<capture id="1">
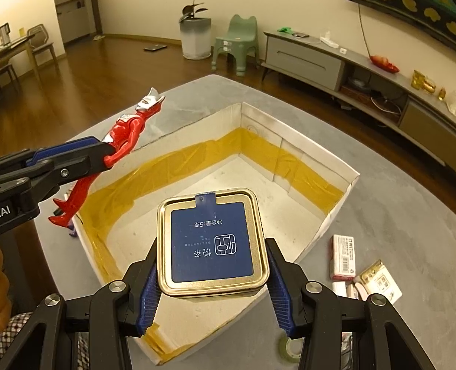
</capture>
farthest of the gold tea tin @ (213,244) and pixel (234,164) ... Pixel (234,164)
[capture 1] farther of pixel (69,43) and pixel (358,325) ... Pixel (69,43)
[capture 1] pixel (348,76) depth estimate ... 53.4 inches
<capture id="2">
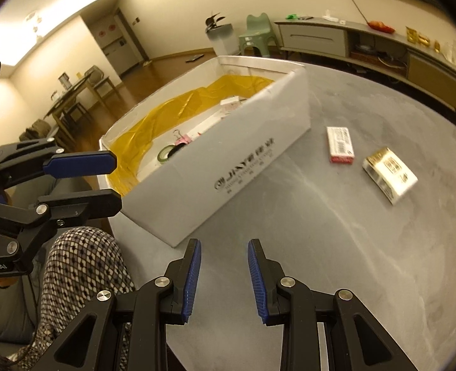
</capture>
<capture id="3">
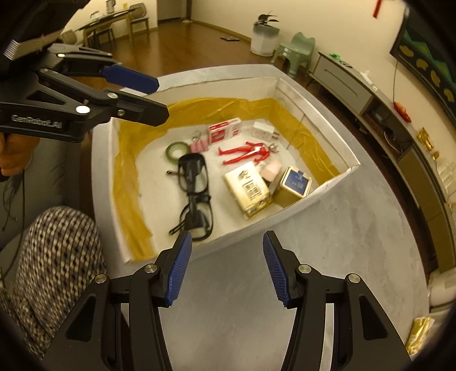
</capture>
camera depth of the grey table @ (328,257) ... 9.9 inches
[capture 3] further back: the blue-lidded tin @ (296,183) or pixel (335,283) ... The blue-lidded tin @ (296,183)
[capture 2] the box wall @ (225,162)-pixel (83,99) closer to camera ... The box wall @ (225,162)
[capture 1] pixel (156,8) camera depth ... 91.9 inches
